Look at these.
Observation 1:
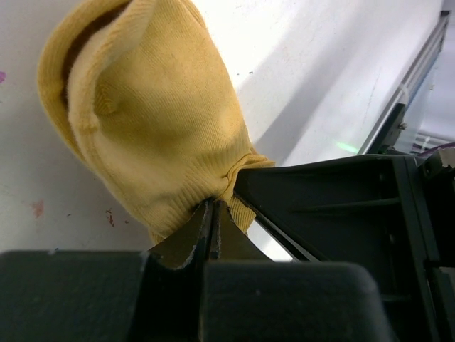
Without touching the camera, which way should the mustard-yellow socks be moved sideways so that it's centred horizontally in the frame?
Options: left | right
right
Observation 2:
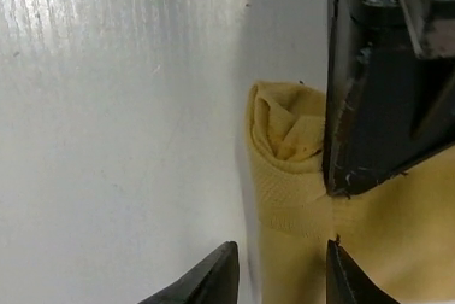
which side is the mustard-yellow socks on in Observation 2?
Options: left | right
right
